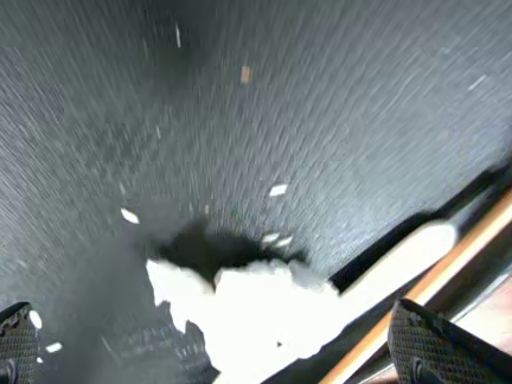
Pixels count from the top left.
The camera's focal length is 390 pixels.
Which way is the round tray @ (115,161) from the fingertips, left or right, and how far?
(1) right: 3 cm (2) left: 3 cm
Answer: (2) left: 3 cm
Which way is the wooden chopstick @ (447,264) from the fingertips, left or right, and how far?
(1) right: 10 cm (2) left: 10 cm
Answer: (1) right: 10 cm
Which way is the crumpled white tissue @ (240,309) from the fingertips, left or right, and how far, in cm?
Answer: Right: 1 cm.
Where is the round tray @ (115,161) vertically relative to where my hand is pointing, in the wrist camera image?
(1) up: 2 cm (2) down: 2 cm
Answer: (1) up: 2 cm
